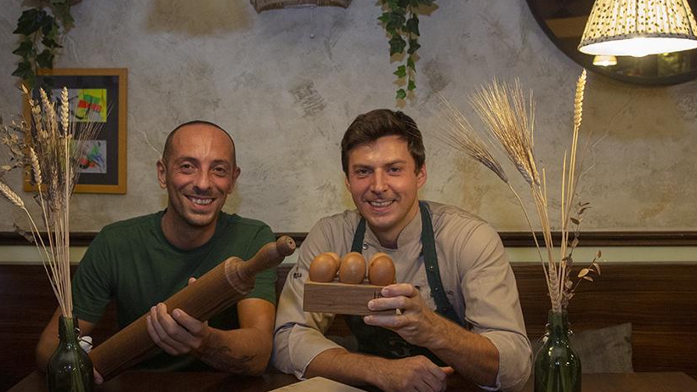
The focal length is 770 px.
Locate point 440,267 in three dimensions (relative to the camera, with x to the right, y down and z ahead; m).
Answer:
(0.28, 0.22, 2.40)

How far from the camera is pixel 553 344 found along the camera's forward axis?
1.66 metres

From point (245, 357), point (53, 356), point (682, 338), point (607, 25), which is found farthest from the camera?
point (682, 338)

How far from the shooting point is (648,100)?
3308 millimetres

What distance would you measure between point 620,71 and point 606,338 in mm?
1086

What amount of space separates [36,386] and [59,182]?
0.69m

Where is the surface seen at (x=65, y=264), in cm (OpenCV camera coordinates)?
(-60, 14, 160)

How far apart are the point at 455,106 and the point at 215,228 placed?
49.5 inches

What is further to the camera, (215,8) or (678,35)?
(215,8)

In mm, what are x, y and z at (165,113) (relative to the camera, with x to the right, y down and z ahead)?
(-806, -363, 3327)

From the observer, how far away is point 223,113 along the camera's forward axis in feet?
11.0

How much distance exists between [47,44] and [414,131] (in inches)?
66.9

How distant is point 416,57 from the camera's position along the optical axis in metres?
3.28

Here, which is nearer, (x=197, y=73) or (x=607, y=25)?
(x=607, y=25)

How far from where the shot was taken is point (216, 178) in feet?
8.17

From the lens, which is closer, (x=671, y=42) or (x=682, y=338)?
(x=671, y=42)

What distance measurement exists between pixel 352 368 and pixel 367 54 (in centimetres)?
168

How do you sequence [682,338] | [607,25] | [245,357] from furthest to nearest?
[682,338], [607,25], [245,357]

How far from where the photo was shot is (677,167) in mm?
3319

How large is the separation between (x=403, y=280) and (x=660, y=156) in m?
1.50

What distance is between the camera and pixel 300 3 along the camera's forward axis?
2.99 meters

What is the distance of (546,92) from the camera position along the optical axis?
130 inches

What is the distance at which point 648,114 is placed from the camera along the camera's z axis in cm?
331
